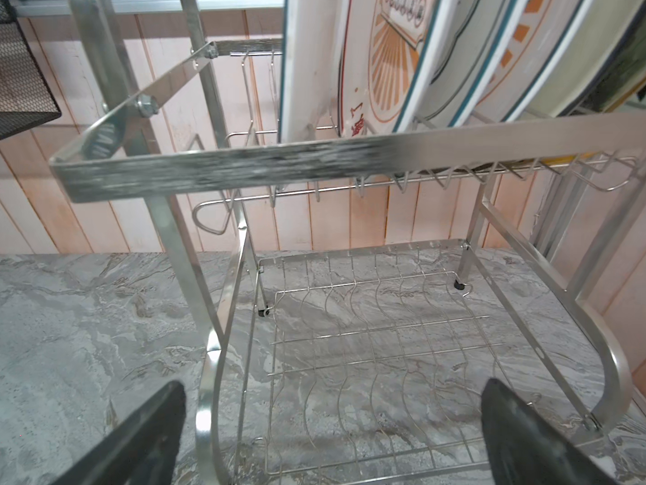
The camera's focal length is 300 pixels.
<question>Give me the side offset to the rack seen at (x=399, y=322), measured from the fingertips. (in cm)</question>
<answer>10 cm right, more or less.</answer>
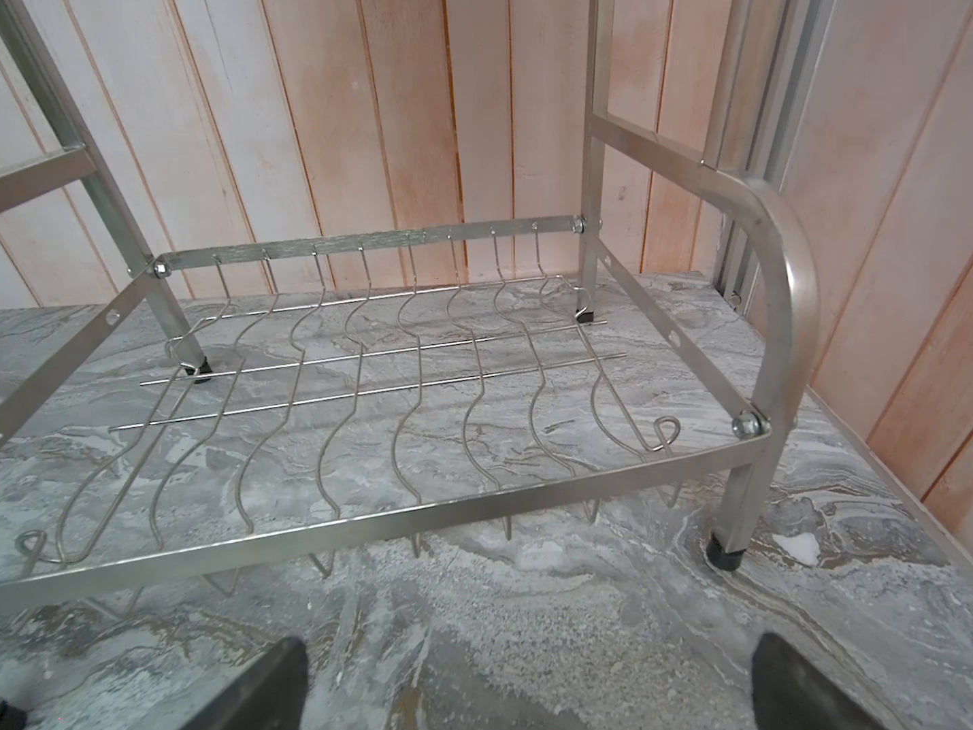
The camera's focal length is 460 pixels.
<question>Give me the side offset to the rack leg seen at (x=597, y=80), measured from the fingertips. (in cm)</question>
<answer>5 cm right, more or less.</answer>
